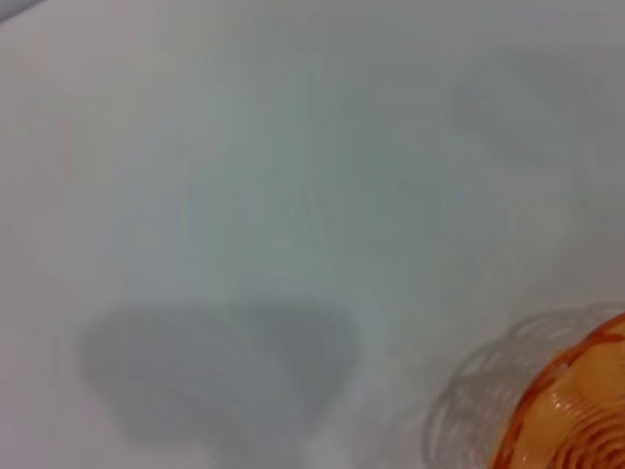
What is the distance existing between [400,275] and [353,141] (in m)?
0.065

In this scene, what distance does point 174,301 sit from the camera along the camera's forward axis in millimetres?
251

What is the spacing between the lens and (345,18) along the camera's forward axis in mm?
301

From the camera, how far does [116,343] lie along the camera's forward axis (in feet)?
0.804

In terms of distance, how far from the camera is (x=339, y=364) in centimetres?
24.3

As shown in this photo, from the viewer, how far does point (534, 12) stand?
30.3 cm

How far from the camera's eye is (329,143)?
0.276 meters

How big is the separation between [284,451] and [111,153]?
146 mm

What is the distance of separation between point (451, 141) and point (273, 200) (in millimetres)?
83

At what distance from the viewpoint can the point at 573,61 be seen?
0.963 feet

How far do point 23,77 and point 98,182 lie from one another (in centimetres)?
6.8

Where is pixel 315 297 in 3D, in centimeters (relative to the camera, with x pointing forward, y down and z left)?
(25.1, 2.5, -0.1)

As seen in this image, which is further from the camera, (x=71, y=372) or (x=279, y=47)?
(x=279, y=47)

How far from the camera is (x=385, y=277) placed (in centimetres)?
25.4

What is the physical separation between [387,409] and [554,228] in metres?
0.103

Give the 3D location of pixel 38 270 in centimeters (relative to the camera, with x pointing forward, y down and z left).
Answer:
(25.5, 1.5, 11.2)

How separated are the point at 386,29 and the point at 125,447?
215 mm

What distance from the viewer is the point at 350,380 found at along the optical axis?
24.1 cm

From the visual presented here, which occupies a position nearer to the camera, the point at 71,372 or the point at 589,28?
the point at 71,372

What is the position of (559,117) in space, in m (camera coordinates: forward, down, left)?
(0.282, -0.052, -0.109)

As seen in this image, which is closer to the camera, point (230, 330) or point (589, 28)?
point (230, 330)
